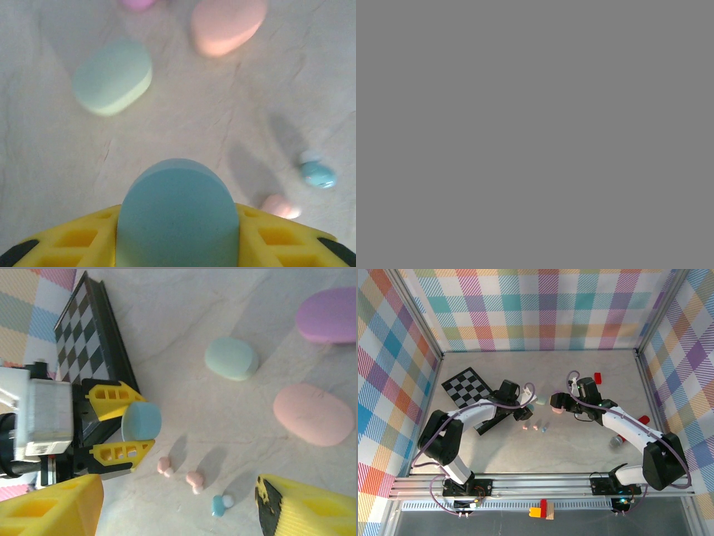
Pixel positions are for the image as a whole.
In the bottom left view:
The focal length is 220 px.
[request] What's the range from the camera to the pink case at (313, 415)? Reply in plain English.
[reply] Maybe 175 millimetres.
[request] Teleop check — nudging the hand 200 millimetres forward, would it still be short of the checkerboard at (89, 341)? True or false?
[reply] True.
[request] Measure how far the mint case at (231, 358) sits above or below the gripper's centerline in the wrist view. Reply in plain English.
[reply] Offset is 14 millimetres up.
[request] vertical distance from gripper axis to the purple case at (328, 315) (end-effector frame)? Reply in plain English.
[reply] 59 millimetres up relative to the gripper axis.
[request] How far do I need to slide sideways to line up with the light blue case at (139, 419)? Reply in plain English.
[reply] Something like 36 millimetres to the left.
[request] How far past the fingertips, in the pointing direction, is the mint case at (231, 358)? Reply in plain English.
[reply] Approx. 159 millimetres.
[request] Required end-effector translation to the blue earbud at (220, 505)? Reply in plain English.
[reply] Shift 45 millimetres to the right, 125 millimetres down and 90 millimetres forward.
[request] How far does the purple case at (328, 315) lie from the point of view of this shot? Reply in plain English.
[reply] Roughly 174 millimetres.
